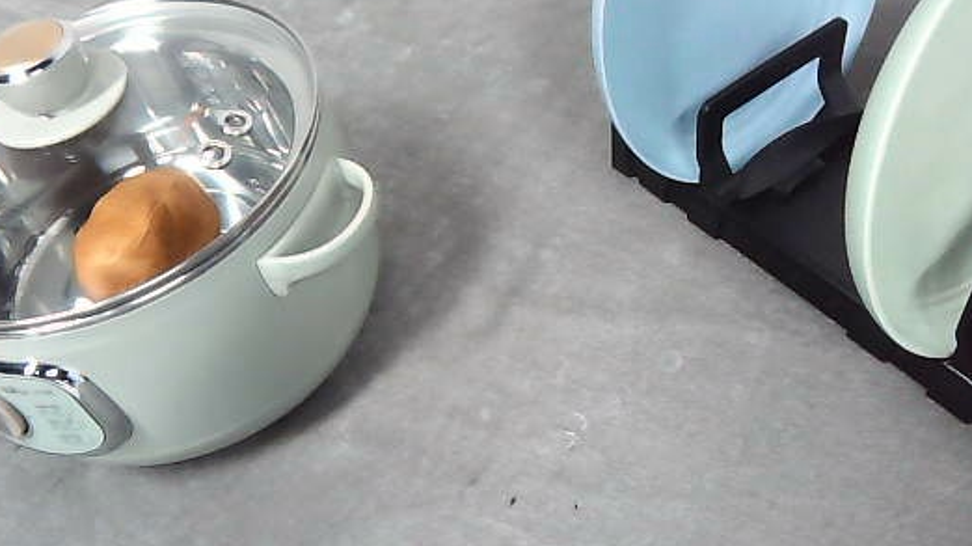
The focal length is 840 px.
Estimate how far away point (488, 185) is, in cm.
56.2
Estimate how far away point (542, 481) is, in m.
0.430
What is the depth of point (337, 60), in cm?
67.1
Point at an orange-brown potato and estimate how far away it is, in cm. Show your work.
Pixel: (155, 218)
Opposite edges: (74, 260), (207, 194)
Apparent size = √((207 - 74)² + (260 - 194)²) = 148 px
Actual size ≈ 8.2 cm
Depth = focal length · actual size / apparent size = 840 · 8.2 / 148 = 46.5 cm
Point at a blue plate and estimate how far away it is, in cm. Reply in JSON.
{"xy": [686, 23], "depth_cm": 46.9}
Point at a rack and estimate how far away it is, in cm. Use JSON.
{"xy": [777, 209], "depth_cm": 49.6}
